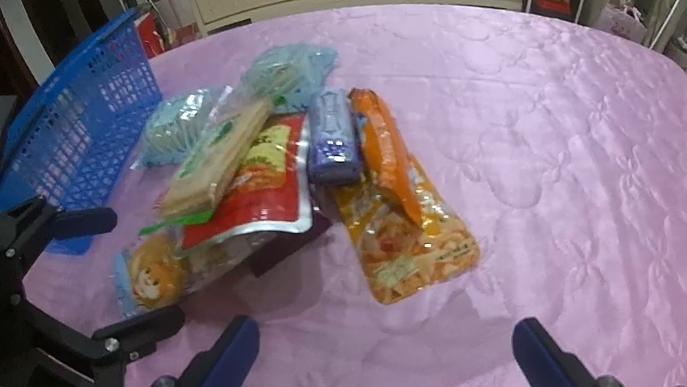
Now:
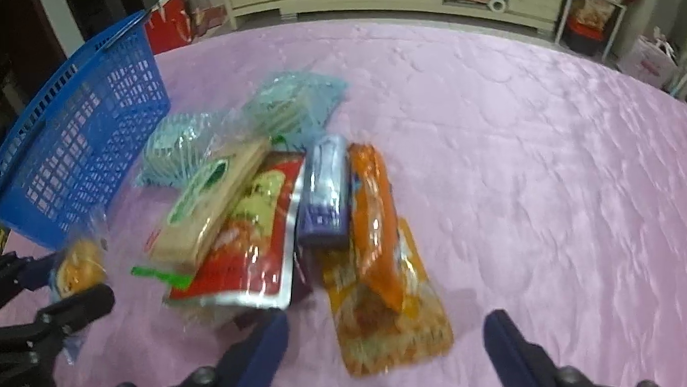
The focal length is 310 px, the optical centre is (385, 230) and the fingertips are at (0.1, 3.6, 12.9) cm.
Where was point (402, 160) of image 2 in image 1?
[400, 107]
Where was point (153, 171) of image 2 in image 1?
[155, 150]
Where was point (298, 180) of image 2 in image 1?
[303, 130]
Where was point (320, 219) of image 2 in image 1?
[331, 153]
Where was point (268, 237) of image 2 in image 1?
[282, 174]
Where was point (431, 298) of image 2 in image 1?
[450, 215]
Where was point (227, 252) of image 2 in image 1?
[241, 192]
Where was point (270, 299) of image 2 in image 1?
[291, 226]
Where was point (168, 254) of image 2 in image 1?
[181, 202]
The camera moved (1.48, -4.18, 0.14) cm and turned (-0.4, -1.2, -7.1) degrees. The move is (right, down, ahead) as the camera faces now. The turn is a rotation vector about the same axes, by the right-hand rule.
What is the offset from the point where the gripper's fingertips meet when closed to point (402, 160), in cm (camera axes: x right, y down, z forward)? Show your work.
In image 1: (400, 107)
Lens distortion: too large to triangulate
Depth ≈ 21.8 cm
Right of the camera = (x − centre x) × depth ÷ focal length = (402 − 385) × 21.8 ÷ 310 = 1.2 cm
Down from the camera = (y − centre y) × depth ÷ focal length = (160 − 230) × 21.8 ÷ 310 = -4.9 cm
Offset = (right, down, depth) − fingertips = (1.2, -4.9, 21.8) − (0.1, 3.6, 12.9) = (1.1, -8.5, 8.9) cm
Would closing now pinch that exact spot? no
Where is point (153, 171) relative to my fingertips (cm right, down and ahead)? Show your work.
In image 1: (155, 150)
Lens distortion: too large to triangulate
Depth ≈ 20.0 cm
Right of the camera ≈ -19.2 cm
Down from the camera ≈ -4.9 cm
Offset = (right, down, depth) − fingertips = (-19.2, -4.9, 20.0) − (0.1, 3.6, 12.9) = (-19.3, -8.5, 7.1) cm
Would closing now pinch that exact spot? no
